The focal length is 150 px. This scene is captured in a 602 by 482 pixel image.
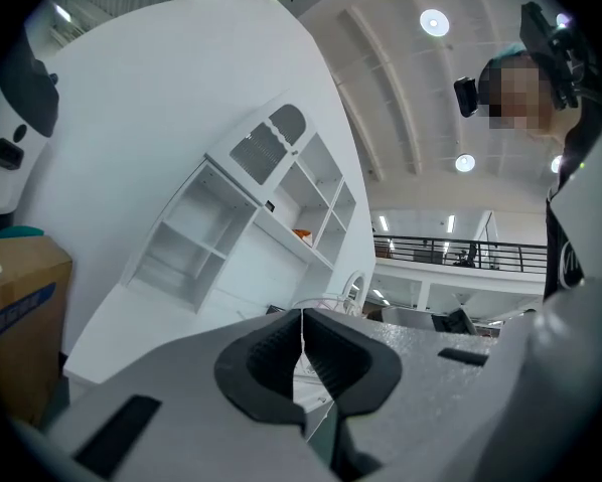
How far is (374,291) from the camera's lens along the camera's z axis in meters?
5.174

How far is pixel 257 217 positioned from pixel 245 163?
11.37 inches

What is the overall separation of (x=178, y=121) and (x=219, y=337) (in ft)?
3.059

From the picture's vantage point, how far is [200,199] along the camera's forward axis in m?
0.640

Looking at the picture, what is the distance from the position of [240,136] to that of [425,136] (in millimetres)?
5476

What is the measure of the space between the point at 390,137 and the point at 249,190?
531.8 cm

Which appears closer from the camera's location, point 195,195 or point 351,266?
point 195,195

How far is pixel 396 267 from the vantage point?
3682 mm

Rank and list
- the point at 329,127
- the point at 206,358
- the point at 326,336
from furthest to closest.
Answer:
1. the point at 329,127
2. the point at 326,336
3. the point at 206,358

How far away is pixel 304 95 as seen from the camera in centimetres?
98.3

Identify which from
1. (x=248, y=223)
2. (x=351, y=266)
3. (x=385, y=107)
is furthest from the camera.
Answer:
(x=385, y=107)

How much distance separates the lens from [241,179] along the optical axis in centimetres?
53.0

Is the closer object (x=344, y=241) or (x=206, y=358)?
(x=206, y=358)

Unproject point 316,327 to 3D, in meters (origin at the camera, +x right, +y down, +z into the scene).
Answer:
(0.010, 0.055, 0.090)

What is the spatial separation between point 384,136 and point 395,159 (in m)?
0.945

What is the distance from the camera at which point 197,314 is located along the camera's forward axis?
1.515 ft

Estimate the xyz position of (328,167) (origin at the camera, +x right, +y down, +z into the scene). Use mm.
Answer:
(204, -538, 1035)

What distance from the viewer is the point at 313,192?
0.905 m

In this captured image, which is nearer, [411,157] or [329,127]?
[329,127]

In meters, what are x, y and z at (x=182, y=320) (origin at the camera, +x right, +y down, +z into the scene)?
(-0.412, 0.283, 0.420)

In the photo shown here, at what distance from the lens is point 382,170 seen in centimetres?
504.4

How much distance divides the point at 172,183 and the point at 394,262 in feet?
14.848

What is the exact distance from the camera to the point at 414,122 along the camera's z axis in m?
3.054
